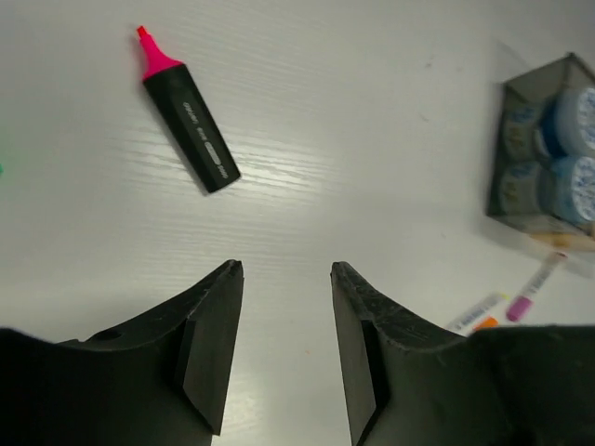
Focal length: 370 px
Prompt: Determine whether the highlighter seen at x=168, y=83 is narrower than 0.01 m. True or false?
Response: False

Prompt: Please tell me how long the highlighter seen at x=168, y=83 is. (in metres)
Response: 0.097

